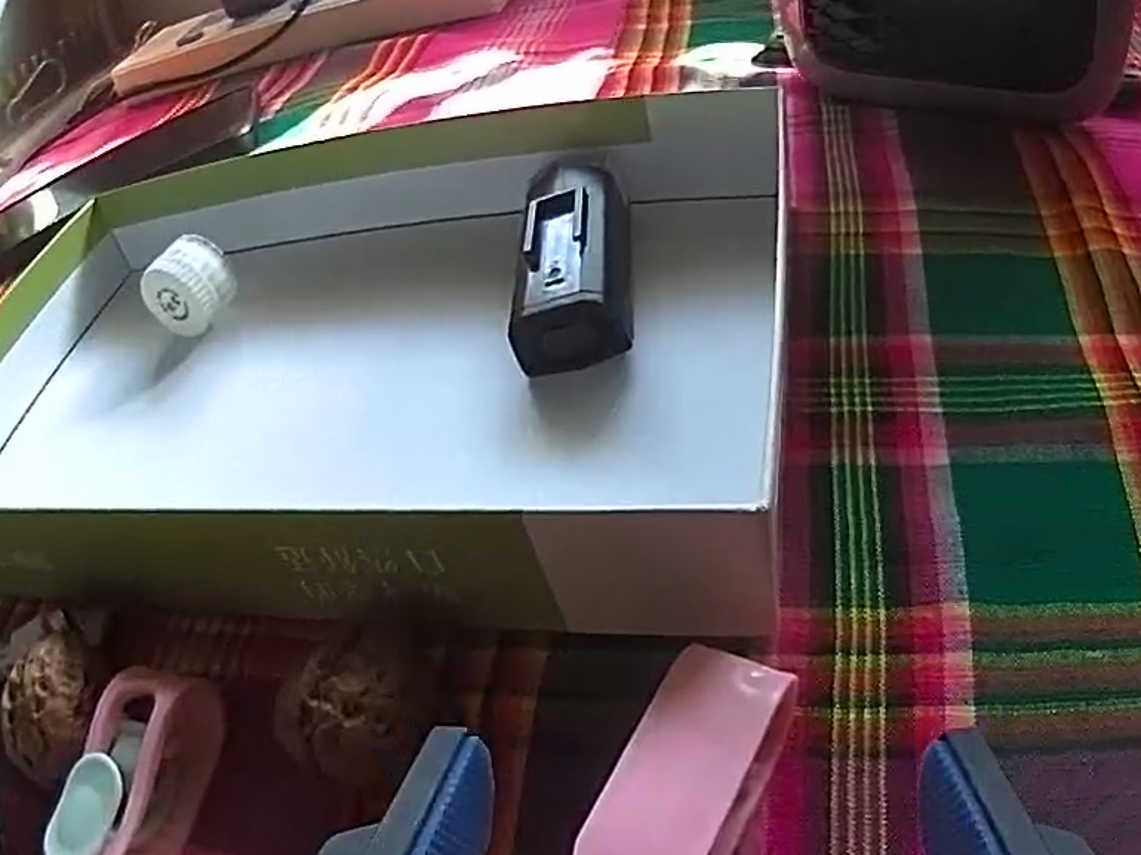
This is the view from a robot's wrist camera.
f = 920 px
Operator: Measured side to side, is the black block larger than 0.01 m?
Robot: Yes.
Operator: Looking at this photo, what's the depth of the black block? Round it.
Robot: 0.20 m.
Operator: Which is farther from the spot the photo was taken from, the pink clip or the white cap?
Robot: The white cap.
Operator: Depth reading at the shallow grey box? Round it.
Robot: 0.15 m.
